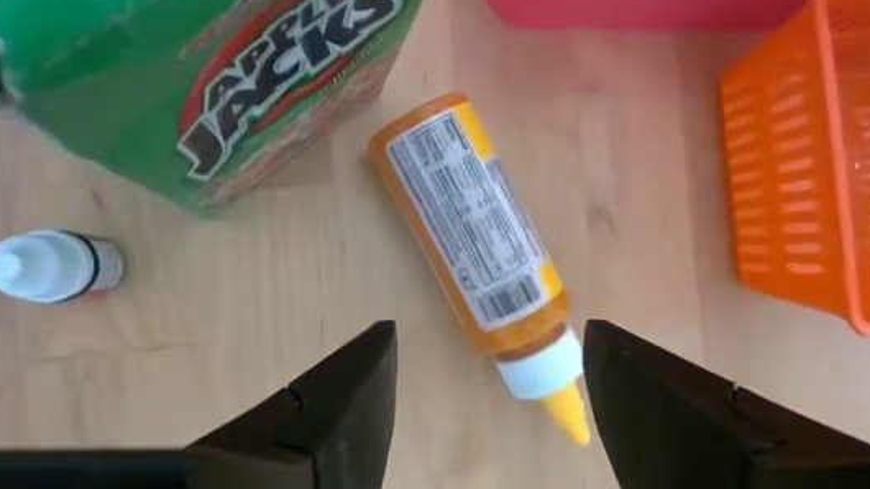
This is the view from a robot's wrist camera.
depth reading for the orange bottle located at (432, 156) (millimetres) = 154
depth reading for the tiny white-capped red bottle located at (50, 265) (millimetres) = 122
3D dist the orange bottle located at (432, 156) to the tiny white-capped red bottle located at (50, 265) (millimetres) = 99
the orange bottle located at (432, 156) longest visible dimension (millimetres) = 120
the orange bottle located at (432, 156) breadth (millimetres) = 33
